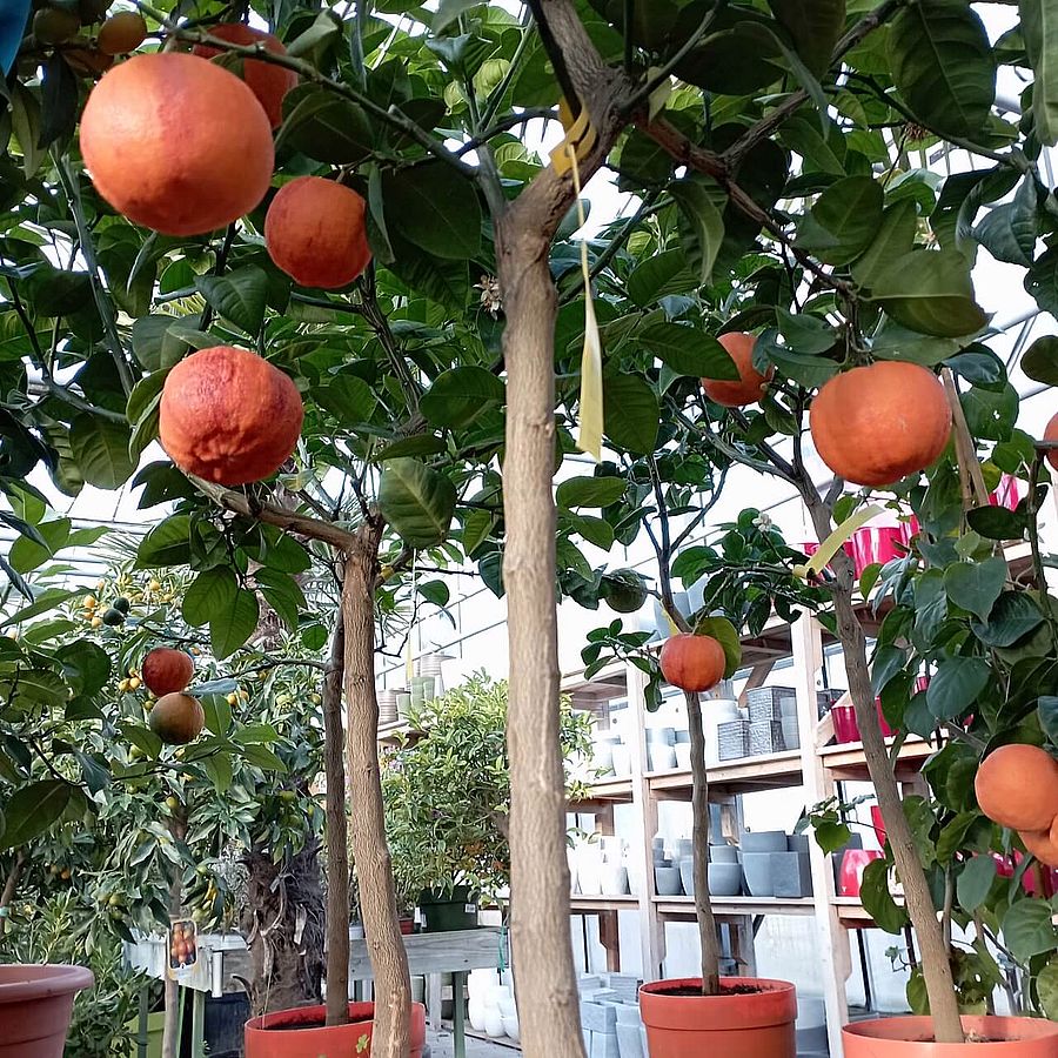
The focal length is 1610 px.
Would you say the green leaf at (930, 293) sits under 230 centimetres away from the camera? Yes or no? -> yes
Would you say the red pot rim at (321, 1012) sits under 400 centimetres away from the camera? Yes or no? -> yes
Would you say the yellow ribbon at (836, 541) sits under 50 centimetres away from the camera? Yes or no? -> no
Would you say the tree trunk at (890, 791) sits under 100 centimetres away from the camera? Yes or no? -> no
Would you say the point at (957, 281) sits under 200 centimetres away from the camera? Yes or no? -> yes
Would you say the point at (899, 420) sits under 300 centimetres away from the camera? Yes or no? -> yes
